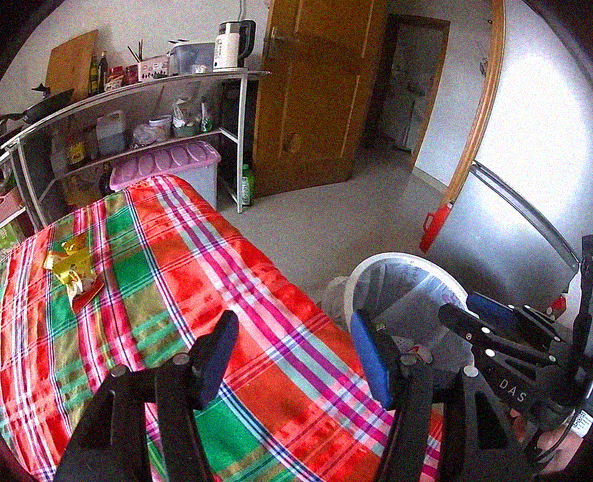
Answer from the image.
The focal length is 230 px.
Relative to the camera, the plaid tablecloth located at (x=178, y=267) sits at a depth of 219 millimeters.
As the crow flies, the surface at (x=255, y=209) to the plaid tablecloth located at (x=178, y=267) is 1030 millimeters.
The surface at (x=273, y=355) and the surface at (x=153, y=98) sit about 1336 millimeters from each other.
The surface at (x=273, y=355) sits 170 millimeters from the camera.
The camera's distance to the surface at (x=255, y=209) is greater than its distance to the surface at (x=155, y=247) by 977 millimeters.
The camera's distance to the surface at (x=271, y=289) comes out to 217 millimeters.
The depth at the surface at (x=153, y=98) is 822 millimeters.
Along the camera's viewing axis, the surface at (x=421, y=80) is 2296 millimeters out.
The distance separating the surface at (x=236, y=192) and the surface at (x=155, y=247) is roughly 984 millimeters.
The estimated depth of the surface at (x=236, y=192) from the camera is 1154 millimeters.
